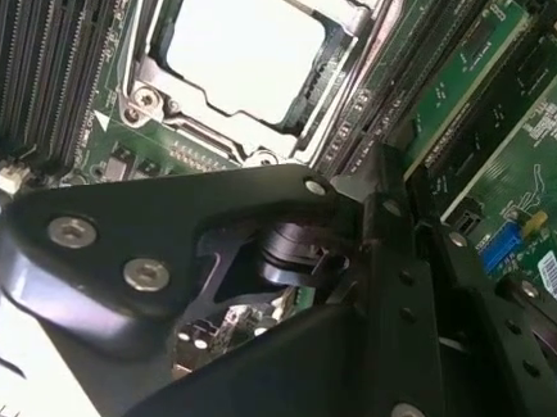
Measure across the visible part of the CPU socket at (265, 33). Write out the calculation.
Real size ≈ 7.9 cm
Edge pixels: (135, 0), (375, 62)
Size in pixels = √((375 − 135)² + (62 − 0)²) = 248 px
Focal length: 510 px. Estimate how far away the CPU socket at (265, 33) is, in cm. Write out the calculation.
Depth = focal length × real size ÷ size in pixels = 510 × 7.9 ÷ 248 = 16.2 cm
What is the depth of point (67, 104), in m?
0.184
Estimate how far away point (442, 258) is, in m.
0.120
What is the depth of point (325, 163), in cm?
18.5
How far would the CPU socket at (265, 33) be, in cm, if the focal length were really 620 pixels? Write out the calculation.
Depth = focal length × real size ÷ size in pixels = 620 × 7.9 ÷ 248 = 19.8 cm
